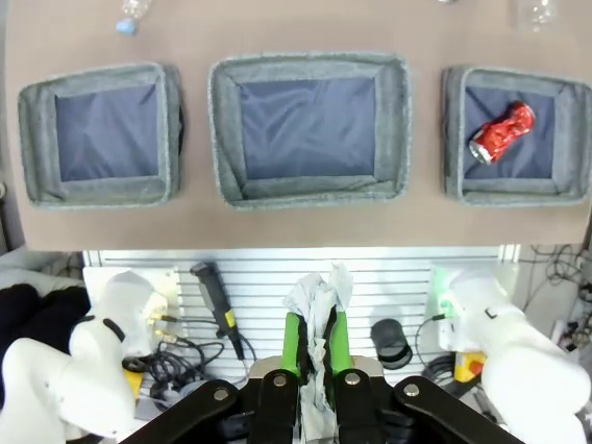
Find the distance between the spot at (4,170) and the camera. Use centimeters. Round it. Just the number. 152
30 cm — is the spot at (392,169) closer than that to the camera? No
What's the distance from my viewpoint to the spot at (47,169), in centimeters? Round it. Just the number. 60
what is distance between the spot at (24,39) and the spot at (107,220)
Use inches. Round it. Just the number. 16
